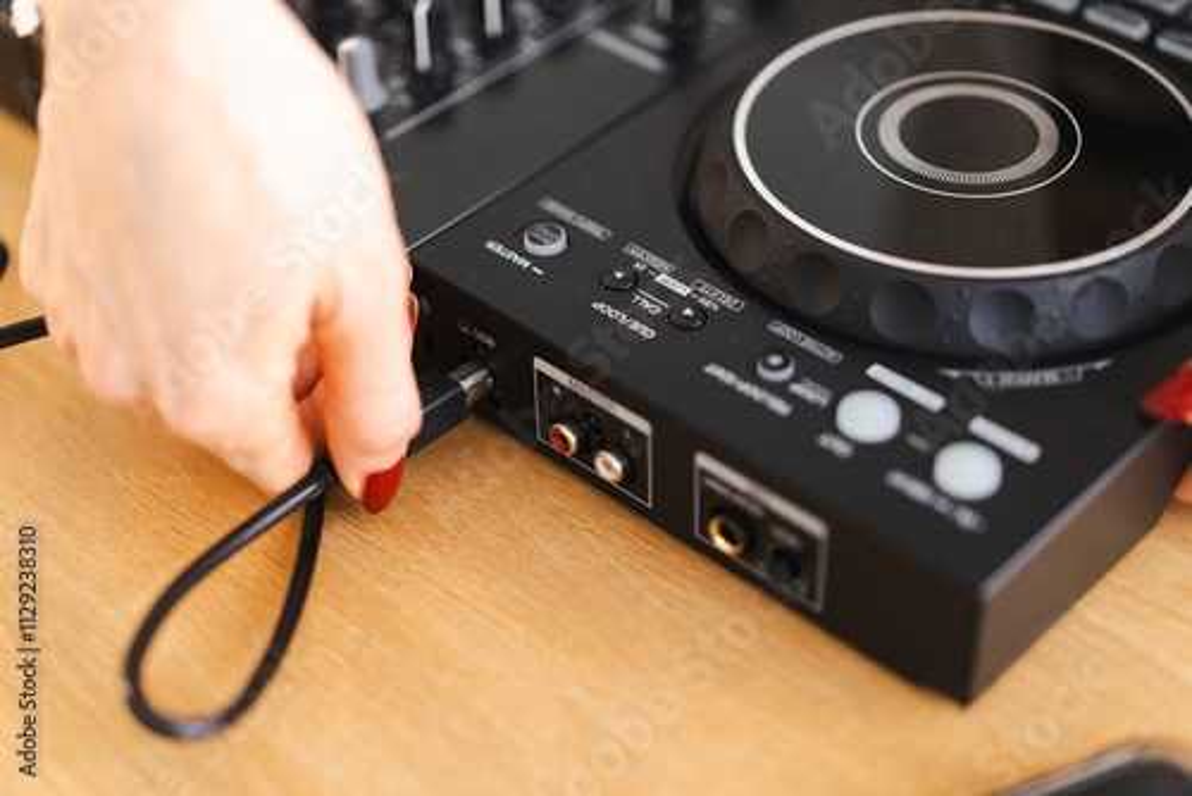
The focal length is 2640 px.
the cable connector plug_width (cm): 1.4
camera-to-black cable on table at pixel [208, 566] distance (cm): 58.6
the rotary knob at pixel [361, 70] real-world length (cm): 2.0
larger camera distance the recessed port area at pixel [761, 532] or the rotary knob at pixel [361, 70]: rotary knob
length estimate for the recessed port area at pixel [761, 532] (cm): 3.8
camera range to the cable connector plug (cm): 63.1
